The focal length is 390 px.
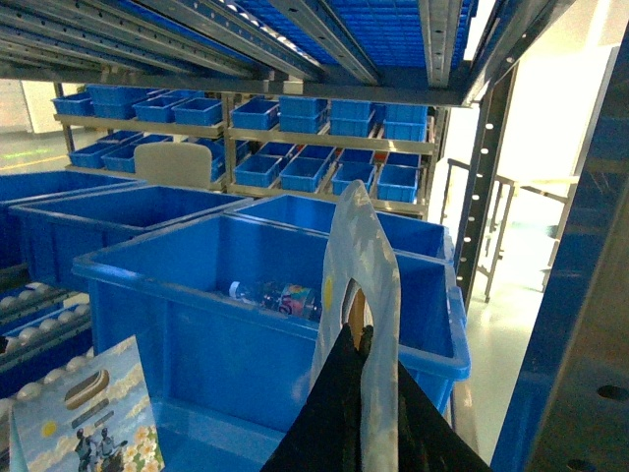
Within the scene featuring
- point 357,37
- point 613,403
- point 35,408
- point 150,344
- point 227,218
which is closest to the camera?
point 613,403

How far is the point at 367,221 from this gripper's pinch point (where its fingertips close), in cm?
2.9

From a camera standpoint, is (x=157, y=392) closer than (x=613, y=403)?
No

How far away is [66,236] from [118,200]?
0.879 ft

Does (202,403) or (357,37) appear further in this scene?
(357,37)

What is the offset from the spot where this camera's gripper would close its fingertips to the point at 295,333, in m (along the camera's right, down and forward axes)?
(-0.035, 0.072, 0.308)

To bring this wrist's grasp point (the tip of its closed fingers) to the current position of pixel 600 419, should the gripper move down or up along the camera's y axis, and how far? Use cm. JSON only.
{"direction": "down", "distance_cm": 6.6}

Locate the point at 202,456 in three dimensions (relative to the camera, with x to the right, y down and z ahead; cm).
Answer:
(-13.5, 24.7, 44.9)

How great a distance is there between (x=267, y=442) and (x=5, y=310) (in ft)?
2.118

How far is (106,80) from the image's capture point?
1.077 m

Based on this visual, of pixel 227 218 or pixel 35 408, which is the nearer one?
pixel 35 408

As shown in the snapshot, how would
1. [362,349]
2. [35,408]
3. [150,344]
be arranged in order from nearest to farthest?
[362,349] → [35,408] → [150,344]

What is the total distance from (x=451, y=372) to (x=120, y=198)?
3.207 feet

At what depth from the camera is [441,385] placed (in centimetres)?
38.9

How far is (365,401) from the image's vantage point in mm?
76

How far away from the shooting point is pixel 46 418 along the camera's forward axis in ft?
1.037

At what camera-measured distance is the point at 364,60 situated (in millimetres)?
753

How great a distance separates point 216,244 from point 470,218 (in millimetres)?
518

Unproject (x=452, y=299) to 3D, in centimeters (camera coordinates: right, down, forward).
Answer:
(18.3, 7.7, 53.8)

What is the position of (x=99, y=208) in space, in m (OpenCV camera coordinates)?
(-0.561, -0.088, 0.994)

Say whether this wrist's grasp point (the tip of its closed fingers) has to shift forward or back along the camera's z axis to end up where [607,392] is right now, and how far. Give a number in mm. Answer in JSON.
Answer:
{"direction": "forward", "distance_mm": 87}

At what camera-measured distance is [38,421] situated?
31.0 cm

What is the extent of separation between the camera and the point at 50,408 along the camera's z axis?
319 mm

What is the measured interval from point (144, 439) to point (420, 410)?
1.408ft

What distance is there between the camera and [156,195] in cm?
117.2

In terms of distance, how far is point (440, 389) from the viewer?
39.0cm

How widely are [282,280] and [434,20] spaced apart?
20.17 inches
